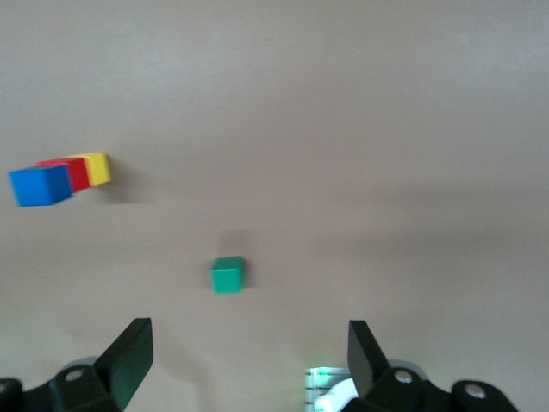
In this image, the depth of point (238, 107) is roughly 544 millimetres.
Of point (254, 139) and point (21, 256), the one farther from the camera is point (21, 256).
The distance between the lens and point (248, 322) is 663 millimetres.
From the viewpoint of this photo, point (176, 310) is 665 millimetres away.
Measured from the camera, point (397, 67) is 512 millimetres away.
The z-distance from the camera to point (396, 365) is 668 millimetres.
In the real scene, point (176, 310) and point (248, 322) are separated by 147 millimetres, point to point.
